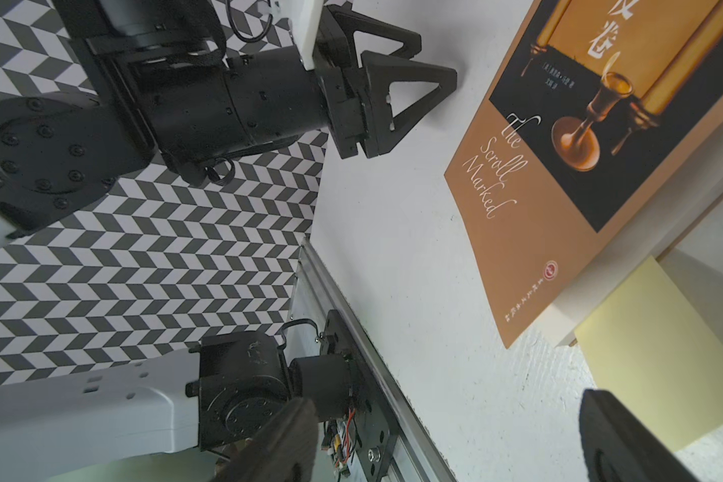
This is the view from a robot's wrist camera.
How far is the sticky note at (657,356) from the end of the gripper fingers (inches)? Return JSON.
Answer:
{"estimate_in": 4.3}
